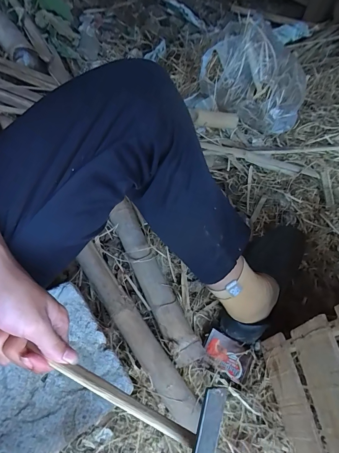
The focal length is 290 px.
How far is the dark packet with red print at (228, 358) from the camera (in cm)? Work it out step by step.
Edge pixels: (205, 344), (248, 368)
Actual span: about 9.2 cm
Apparent span = sqrt((248 - 205)^2 + (368 - 344)^2) = 49 px
Depth = focal length * actual span / apparent span = 290 * 9.2 / 49 = 54.4 cm
